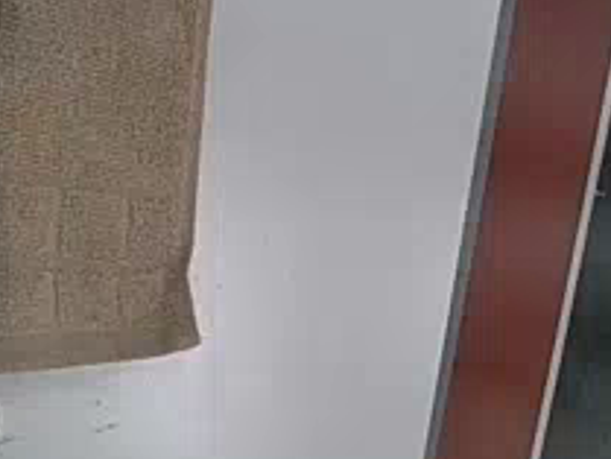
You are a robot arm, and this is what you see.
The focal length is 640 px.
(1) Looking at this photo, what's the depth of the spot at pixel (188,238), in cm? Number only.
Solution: 27.7
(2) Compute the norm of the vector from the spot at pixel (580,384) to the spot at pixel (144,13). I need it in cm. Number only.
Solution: 330.3
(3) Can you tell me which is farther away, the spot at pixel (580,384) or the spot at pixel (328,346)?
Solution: spot at pixel (580,384)
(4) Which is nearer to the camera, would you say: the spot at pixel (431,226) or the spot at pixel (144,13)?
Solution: spot at pixel (144,13)
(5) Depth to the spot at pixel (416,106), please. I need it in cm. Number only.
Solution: 39.6
